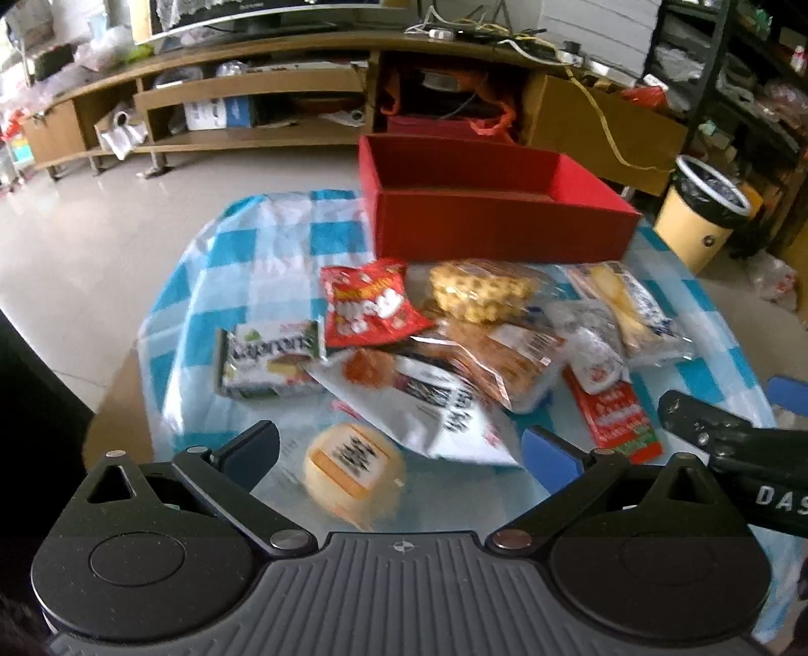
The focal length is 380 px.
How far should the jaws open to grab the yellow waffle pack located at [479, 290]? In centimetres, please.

7.7 centimeters.

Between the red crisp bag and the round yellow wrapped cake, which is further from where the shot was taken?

The red crisp bag.

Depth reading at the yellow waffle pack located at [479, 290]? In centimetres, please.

26.6 centimeters.

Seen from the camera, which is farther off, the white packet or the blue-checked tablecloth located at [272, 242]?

The blue-checked tablecloth.

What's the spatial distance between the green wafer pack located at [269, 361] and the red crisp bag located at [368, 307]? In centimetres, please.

8.6 centimeters.

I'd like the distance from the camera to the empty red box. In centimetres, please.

31.9 centimeters.

